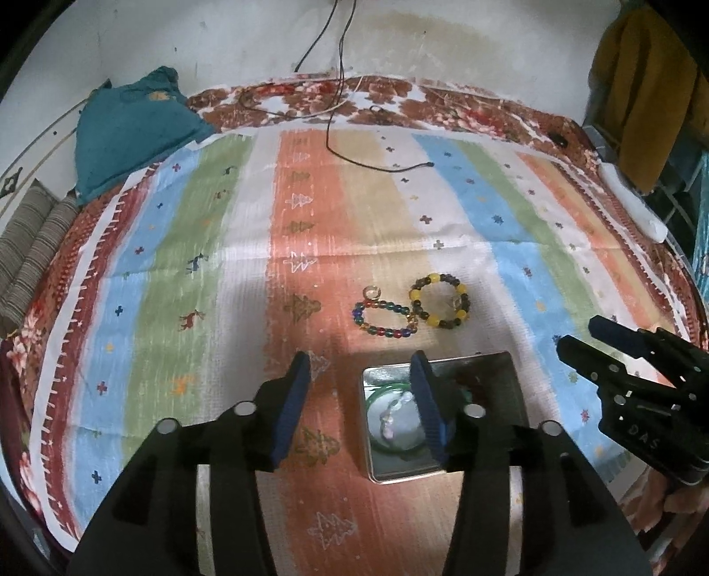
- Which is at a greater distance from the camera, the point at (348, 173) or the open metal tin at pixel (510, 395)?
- The point at (348, 173)
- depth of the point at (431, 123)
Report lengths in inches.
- About 26.0 in
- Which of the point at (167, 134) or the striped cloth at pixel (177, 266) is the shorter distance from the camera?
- The striped cloth at pixel (177, 266)
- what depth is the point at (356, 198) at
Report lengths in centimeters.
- About 42.3 cm
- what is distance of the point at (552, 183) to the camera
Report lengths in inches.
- About 22.9 in
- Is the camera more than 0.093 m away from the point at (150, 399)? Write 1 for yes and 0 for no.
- 1
